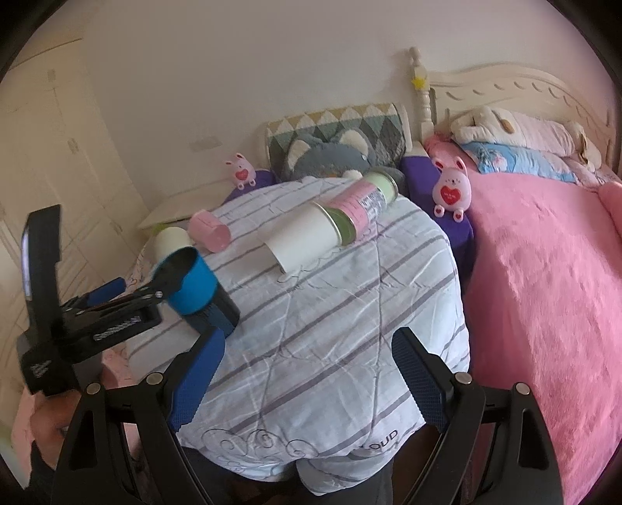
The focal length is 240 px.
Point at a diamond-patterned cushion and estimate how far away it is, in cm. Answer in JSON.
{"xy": [379, 121], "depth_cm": 90.1}
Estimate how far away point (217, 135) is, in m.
1.27
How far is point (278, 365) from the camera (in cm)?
23.2
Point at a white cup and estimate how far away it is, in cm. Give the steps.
Location: (307, 232)
Edges: (273, 254), (331, 219)
Size in the image = sqrt((331 - 273)^2 + (254 - 219)^2) = 68 px
Physical size: about 8.7 cm
Depth = focal length * physical size / size in the image = 240 * 8.7 / 68 = 30.7 cm
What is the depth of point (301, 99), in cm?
103.5
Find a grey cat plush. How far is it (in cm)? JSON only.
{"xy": [348, 151], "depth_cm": 89.6}
